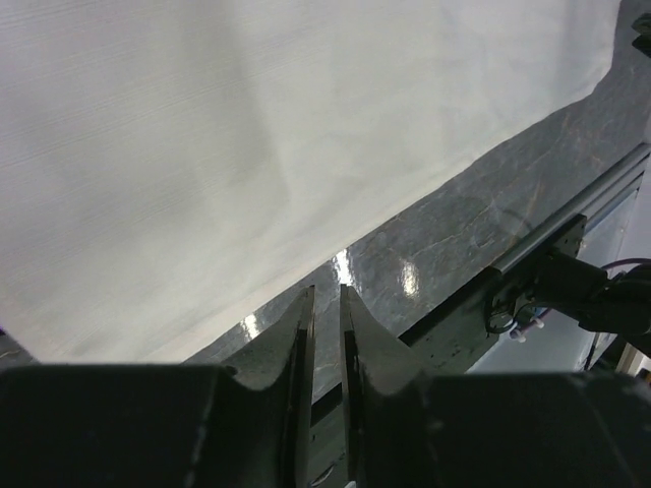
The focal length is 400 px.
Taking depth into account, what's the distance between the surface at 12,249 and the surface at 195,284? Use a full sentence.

Taking depth into account, the surface at 12,249 and the surface at 195,284 are 74 mm apart.

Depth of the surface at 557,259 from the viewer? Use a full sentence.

The camera sees the surface at 557,259 at a depth of 443 mm.

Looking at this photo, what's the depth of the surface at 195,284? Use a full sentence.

From where the picture was taken, the surface at 195,284 is about 197 mm away.

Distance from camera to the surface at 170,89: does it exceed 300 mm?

No

